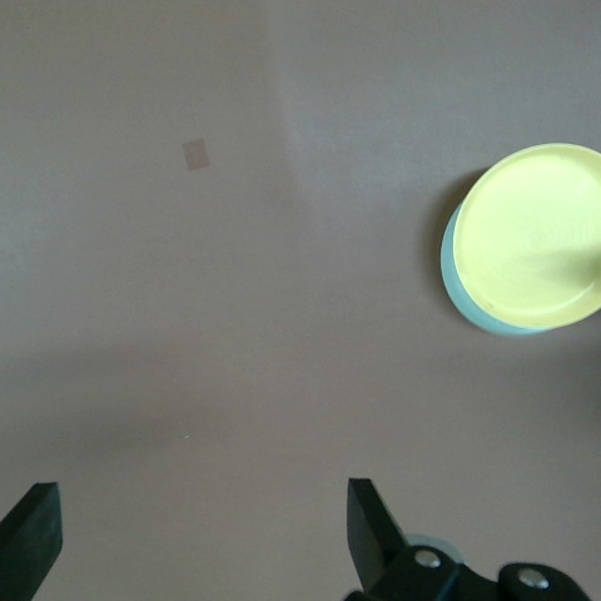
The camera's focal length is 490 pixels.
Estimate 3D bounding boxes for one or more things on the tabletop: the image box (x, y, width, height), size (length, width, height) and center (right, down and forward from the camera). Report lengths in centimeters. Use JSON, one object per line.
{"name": "light blue plate", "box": [441, 207, 107, 130], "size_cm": [16.6, 6.0, 2.4], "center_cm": [19.1, -1.4, 55.2]}

